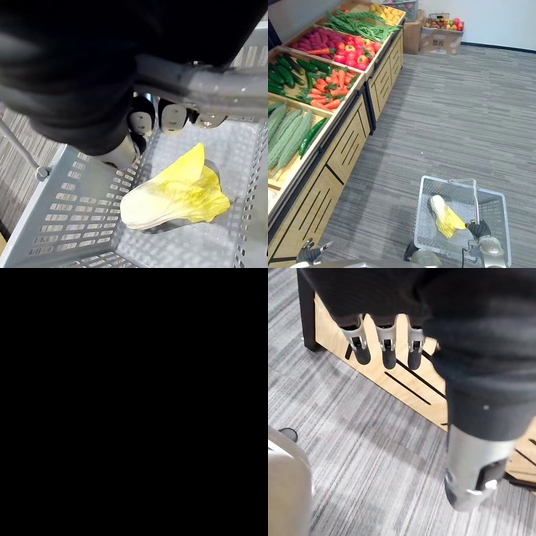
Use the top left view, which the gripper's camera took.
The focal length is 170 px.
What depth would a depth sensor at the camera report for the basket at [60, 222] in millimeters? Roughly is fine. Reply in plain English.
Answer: I'd estimate 223 millimeters.
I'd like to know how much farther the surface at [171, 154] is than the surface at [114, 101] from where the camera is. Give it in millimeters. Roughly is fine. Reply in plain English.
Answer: Just about 289 millimeters.
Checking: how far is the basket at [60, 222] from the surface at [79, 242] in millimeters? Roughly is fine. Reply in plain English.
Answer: 66 millimeters
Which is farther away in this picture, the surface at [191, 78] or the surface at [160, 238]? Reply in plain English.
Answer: The surface at [160, 238] sits farther back.
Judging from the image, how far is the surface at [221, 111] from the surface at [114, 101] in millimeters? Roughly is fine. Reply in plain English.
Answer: 42 millimeters
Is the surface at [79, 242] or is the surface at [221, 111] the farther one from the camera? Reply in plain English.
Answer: The surface at [79, 242], I'd say.
